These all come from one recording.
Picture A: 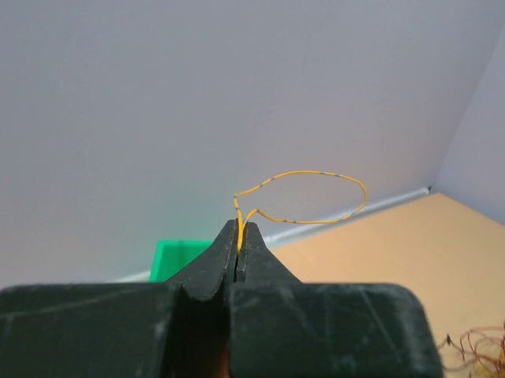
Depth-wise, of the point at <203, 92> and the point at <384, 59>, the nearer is the point at <203, 92>.
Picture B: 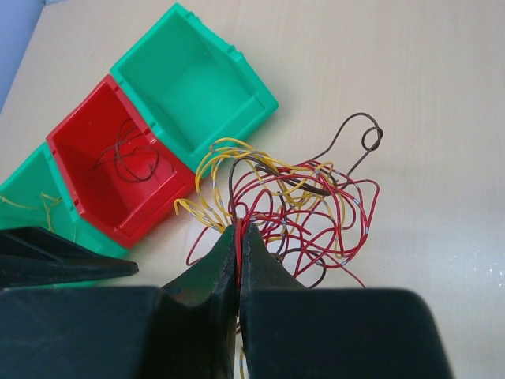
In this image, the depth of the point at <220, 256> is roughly 102 mm.
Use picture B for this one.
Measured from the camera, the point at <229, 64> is 352 mm away.
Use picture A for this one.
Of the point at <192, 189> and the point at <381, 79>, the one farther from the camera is the point at <381, 79>.
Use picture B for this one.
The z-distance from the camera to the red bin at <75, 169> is 382 mm.
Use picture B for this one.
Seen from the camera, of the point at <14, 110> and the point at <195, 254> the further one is the point at <14, 110>.
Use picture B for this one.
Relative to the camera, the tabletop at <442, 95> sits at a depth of 306 mm.
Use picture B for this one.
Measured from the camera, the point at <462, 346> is 244 mm away.
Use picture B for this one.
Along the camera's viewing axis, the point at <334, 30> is 376 mm out.
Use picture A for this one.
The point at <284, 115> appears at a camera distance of 499 mm.
